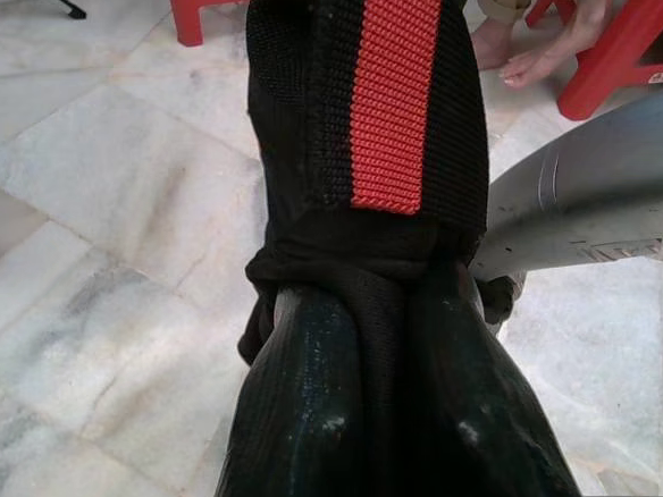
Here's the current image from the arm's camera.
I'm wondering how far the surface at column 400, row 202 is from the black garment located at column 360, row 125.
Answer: 1.3 cm
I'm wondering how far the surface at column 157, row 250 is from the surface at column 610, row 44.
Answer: 98.8 cm
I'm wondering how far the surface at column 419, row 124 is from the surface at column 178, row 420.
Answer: 80.6 cm
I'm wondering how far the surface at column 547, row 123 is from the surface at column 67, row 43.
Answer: 114.0 cm
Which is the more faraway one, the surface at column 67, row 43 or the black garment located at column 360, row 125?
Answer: The surface at column 67, row 43
